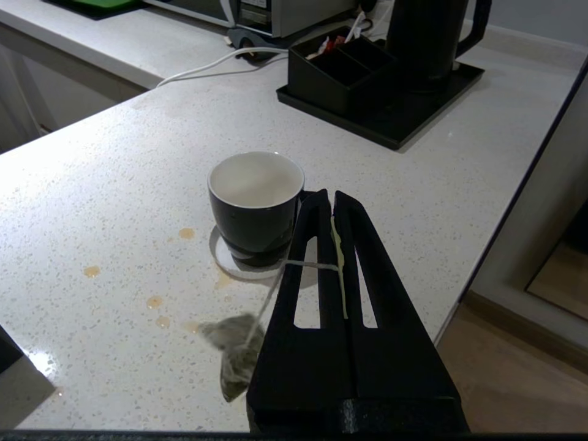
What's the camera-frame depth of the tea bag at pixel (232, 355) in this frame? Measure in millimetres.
About 352 millimetres.
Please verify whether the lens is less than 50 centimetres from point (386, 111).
no
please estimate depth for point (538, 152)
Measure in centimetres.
It's about 61.6 centimetres away.
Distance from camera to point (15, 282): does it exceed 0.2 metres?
yes
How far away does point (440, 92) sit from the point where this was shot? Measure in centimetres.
It's roughly 71.6 centimetres from the lens.
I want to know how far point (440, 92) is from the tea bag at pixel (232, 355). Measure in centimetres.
They're about 59.7 centimetres apart.
